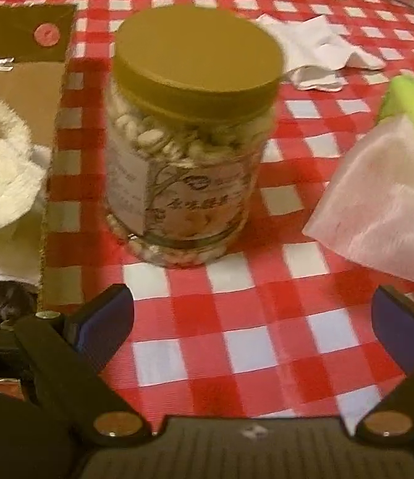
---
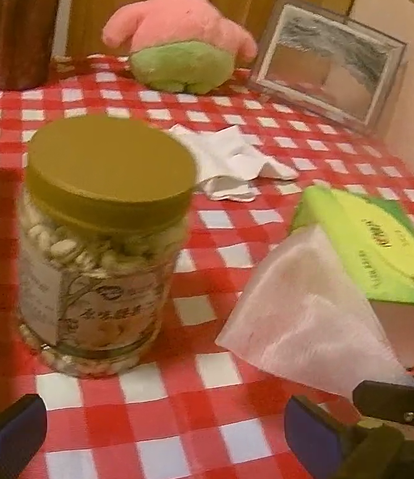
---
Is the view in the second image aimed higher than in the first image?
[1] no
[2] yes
2
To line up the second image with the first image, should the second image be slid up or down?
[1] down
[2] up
2
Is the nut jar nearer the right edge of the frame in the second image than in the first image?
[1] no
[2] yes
1
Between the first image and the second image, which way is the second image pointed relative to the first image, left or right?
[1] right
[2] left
1
